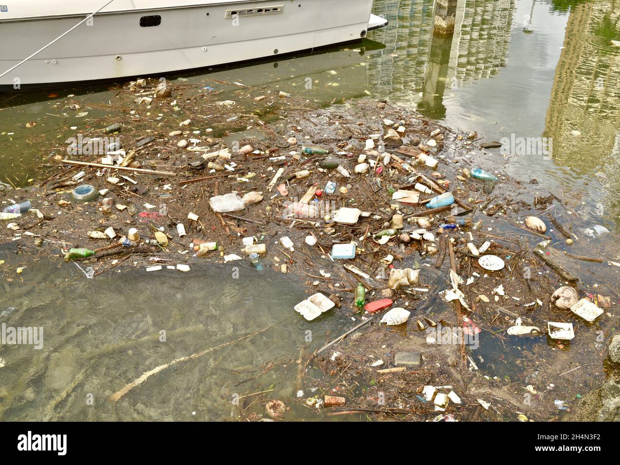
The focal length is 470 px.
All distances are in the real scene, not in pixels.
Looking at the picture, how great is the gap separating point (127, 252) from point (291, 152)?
2599 mm

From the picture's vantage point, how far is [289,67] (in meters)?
9.34

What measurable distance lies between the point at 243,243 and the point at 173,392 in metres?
1.76

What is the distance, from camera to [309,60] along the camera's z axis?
9750 millimetres

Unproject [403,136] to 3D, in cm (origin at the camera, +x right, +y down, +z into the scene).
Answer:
(135, -139, 675)

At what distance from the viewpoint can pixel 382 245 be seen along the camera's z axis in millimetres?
4755

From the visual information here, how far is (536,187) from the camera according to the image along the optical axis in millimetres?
5697

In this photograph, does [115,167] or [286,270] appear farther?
[115,167]

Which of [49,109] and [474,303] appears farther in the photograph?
[49,109]

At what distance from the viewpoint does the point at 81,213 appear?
16.9ft

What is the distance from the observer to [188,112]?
7.47m

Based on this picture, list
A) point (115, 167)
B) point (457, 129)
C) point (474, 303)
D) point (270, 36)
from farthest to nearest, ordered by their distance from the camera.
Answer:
1. point (270, 36)
2. point (457, 129)
3. point (115, 167)
4. point (474, 303)

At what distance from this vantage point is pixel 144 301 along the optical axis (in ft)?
13.7

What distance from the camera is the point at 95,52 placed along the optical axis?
7805 millimetres

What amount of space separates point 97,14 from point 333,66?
4370mm

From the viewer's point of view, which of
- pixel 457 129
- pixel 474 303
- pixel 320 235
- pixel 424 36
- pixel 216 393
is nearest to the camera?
pixel 216 393

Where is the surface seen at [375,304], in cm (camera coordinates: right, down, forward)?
(58, 63, 410)

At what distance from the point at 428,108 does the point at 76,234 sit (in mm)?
5614

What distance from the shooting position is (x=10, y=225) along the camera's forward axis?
491 cm

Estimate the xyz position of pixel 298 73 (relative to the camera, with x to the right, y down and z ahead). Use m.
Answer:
(-0.22, -3.08, 9.08)

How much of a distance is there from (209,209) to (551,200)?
155 inches

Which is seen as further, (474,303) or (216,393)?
(474,303)
